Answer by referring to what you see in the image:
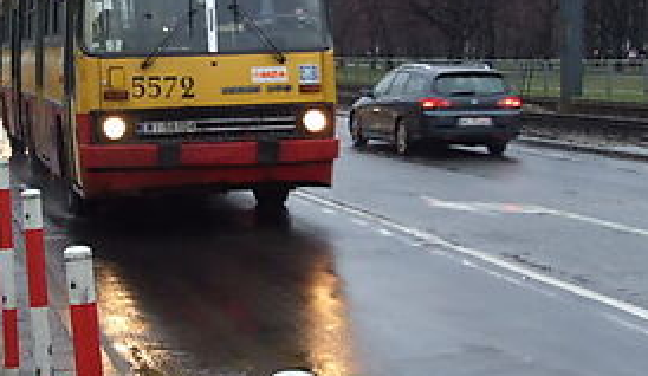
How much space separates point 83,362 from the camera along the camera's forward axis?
3.82 metres

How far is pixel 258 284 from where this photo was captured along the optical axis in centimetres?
968

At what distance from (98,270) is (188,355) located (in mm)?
3247

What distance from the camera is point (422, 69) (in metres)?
23.1

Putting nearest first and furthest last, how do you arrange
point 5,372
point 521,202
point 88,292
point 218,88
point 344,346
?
point 88,292 → point 5,372 → point 344,346 → point 218,88 → point 521,202

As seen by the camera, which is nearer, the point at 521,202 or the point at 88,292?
the point at 88,292

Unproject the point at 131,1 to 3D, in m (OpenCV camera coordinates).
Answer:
(-1.83, -1.77, 11.99)

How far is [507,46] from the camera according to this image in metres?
76.2

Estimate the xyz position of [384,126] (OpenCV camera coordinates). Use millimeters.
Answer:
(1099, -1134, 23697)

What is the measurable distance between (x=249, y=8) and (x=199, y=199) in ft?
13.0

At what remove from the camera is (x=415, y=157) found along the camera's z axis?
22003 mm

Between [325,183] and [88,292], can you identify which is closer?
[88,292]

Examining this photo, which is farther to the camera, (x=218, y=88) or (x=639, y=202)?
(x=639, y=202)

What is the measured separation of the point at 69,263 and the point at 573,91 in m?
34.5

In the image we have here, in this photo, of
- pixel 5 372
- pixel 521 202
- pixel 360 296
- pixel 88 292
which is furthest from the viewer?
pixel 521 202

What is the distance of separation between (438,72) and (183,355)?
618 inches

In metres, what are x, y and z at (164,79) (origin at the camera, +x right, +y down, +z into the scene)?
(-1.48, -1.00, 11.75)

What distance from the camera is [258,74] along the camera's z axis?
1194 cm

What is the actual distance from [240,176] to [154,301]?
3166 millimetres

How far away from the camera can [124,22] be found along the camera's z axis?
11.9 metres

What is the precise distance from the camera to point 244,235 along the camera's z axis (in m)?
12.4

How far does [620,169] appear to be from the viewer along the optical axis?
64.8ft

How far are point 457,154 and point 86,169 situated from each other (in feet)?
38.5
